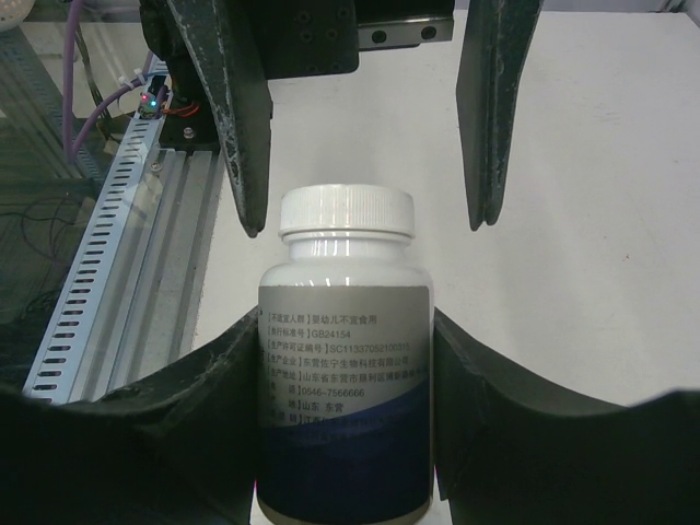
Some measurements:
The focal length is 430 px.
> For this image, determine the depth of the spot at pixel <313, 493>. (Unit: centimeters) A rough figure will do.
Estimated at 10 cm.
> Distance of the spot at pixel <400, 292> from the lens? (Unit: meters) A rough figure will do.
Roughly 0.10 m from the viewpoint.
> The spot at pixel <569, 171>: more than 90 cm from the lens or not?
no
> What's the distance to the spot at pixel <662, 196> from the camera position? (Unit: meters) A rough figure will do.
It's 0.47 m away.
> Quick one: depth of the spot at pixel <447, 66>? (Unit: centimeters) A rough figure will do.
Somewhere near 59 cm.
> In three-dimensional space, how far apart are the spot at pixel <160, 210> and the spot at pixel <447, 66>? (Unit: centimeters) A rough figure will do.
Straight line: 43 cm.
